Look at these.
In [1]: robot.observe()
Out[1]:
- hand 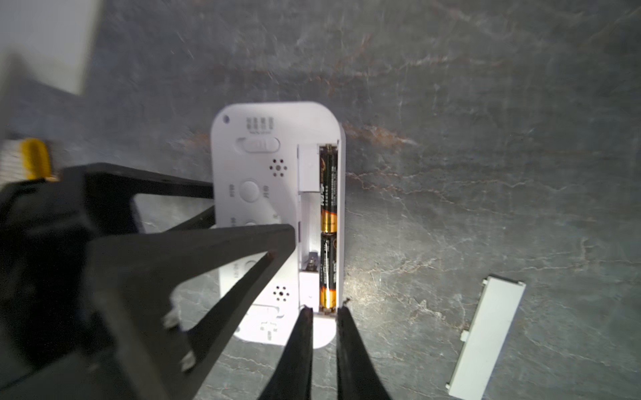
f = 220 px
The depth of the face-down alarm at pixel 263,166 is 4.8 in.
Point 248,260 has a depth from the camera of 5.2 in.
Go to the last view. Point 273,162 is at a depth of 4.8 in.
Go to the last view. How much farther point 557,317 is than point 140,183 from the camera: 1.2 in.
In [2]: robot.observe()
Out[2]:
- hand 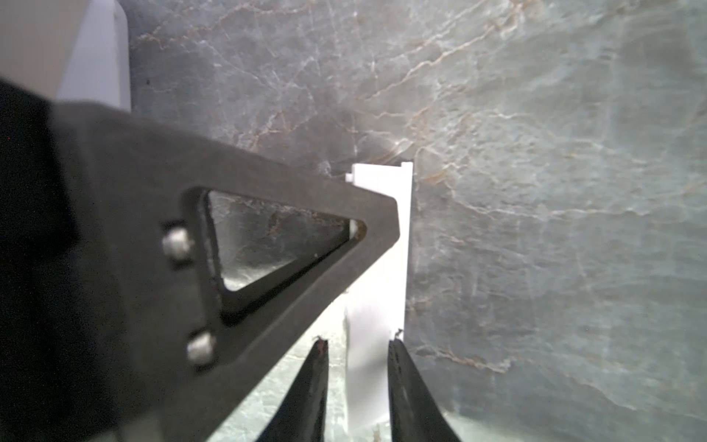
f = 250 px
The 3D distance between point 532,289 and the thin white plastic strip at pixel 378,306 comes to 2.2 in.
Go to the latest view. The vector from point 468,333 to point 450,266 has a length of 1.0 in.
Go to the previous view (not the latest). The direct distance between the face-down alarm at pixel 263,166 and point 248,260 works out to 2.1 in.
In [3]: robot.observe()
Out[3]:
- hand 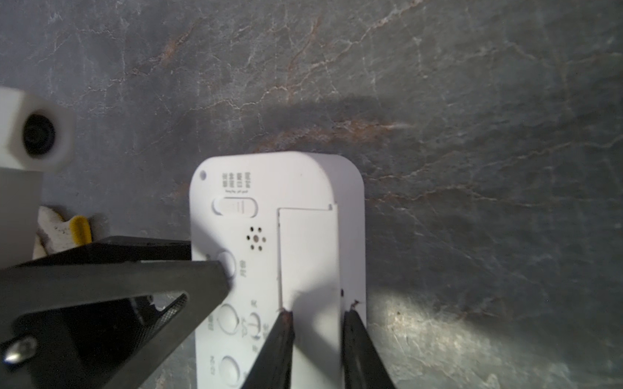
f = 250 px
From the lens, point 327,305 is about 3.5 in away.
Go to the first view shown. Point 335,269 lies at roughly 5.2 in from the camera.
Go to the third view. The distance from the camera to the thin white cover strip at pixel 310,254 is 3.6 in.
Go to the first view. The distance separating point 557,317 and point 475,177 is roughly 4.4 in.
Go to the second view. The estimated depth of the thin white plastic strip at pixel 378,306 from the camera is 3.7 in.
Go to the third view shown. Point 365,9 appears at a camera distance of 4.8 in.
